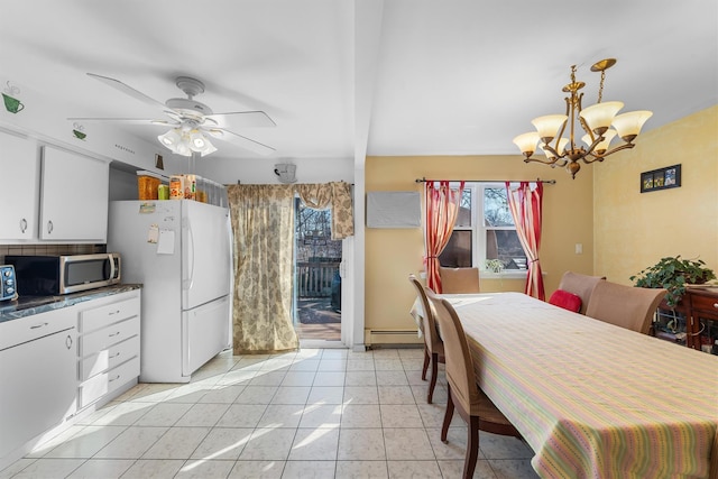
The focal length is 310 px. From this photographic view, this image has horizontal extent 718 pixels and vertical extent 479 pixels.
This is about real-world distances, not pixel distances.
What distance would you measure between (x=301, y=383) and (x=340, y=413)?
0.65 meters

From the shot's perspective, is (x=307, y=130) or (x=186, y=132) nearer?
(x=186, y=132)

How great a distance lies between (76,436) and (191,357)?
3.04 feet

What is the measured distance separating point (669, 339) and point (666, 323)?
128 millimetres

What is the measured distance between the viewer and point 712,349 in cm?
231

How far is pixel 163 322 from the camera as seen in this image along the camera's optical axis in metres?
2.89

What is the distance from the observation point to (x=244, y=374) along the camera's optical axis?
3.13 metres

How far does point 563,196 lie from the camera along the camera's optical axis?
381 cm

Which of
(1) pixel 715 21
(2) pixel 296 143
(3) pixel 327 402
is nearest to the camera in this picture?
(1) pixel 715 21

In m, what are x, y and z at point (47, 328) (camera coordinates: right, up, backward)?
(-2.02, -0.58, -2.01)

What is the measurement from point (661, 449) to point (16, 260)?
145 inches

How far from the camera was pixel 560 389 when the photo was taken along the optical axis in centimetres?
117

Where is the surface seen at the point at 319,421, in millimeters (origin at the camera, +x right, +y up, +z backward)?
(-298, -1358, -2312)

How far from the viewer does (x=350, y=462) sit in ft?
6.17

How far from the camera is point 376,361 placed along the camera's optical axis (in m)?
3.43

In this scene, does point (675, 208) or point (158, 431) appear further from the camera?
point (675, 208)

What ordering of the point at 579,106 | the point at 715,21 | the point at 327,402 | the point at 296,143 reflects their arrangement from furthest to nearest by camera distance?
the point at 296,143, the point at 327,402, the point at 579,106, the point at 715,21

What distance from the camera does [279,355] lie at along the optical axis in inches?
143

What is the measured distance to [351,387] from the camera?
2.83 m

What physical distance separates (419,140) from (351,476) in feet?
9.75

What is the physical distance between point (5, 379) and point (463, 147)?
4.16m

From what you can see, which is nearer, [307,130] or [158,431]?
[158,431]

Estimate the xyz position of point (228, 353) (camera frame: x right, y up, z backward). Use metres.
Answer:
(-1.55, -1.36, -3.68)
